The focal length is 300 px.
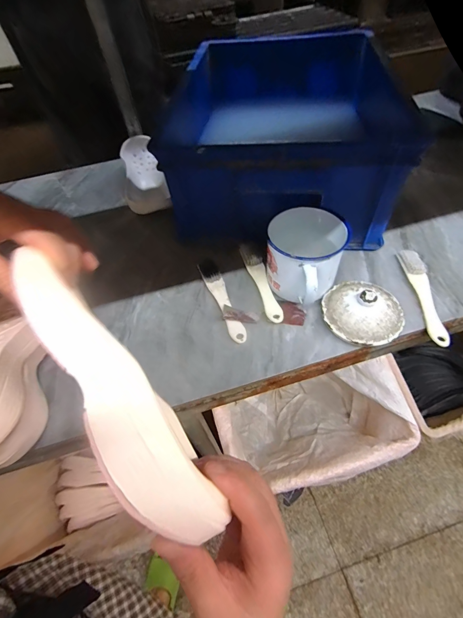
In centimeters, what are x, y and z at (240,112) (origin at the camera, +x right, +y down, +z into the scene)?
(2.1, -46.2, 70.6)

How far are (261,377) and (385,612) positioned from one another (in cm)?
108.8

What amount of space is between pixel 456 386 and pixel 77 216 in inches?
45.26

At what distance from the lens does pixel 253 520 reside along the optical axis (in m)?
0.166

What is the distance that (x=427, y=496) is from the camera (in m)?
1.079

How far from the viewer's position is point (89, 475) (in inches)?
39.00

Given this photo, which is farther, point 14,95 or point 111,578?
point 14,95

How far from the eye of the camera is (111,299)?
470 millimetres

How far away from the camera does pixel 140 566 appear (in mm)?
1038

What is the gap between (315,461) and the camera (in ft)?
2.452

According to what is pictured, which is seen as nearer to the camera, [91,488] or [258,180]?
[258,180]

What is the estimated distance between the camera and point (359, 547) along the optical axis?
1.005m

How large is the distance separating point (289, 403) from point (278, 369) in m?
0.772

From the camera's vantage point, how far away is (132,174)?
24.35 inches

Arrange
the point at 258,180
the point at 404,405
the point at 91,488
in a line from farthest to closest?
the point at 91,488, the point at 404,405, the point at 258,180

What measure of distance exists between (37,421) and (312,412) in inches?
34.04

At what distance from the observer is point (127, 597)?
54.8cm

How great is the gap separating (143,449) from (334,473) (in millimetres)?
679

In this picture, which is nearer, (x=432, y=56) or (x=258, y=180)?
(x=258, y=180)

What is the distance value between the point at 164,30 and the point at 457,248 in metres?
1.334

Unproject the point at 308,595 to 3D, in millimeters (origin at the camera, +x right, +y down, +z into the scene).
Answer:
(242, 903, 953)

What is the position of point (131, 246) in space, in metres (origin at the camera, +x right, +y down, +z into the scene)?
(-0.178, -0.112, 0.538)

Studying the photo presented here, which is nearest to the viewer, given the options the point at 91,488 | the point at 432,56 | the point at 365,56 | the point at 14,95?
the point at 365,56
